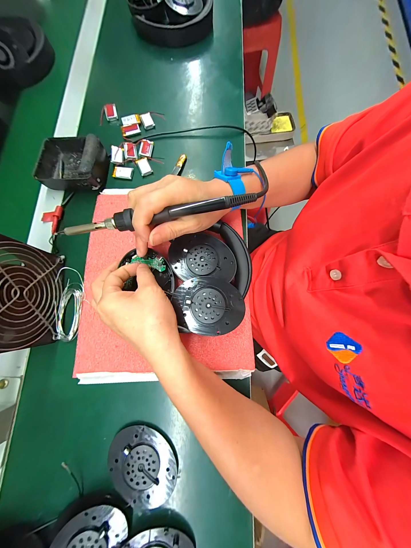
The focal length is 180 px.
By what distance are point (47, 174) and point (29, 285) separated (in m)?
0.20

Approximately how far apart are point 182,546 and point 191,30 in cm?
80.5

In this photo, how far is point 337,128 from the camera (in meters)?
0.24

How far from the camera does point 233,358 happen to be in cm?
23.5

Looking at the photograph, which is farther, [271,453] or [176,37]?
[176,37]

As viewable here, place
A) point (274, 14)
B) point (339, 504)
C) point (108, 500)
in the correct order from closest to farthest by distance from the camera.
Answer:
point (339, 504)
point (108, 500)
point (274, 14)

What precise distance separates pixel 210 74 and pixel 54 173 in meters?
0.35

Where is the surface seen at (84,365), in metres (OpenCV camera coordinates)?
(-0.157, 0.118, 0.232)

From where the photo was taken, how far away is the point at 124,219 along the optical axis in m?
0.18

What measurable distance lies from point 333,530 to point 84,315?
1.037 feet

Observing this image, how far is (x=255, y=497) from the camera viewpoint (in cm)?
15.6

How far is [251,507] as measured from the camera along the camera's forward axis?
0.521 ft

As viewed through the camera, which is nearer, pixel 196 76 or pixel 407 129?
pixel 407 129

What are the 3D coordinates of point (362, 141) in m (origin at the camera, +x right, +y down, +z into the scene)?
(0.176, -0.149, 0.202)

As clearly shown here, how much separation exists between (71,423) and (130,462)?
8.7cm

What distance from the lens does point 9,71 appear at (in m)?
0.34

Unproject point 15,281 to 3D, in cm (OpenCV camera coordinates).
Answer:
(-20.8, 0.8, 19.7)

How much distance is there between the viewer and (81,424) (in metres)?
0.22

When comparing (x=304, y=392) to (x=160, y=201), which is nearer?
(x=160, y=201)

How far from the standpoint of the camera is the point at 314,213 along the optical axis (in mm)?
252

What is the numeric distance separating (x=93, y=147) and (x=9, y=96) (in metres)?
0.31

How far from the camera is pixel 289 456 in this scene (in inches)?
6.65

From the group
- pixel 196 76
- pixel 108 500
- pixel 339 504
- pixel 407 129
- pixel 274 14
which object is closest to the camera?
pixel 339 504
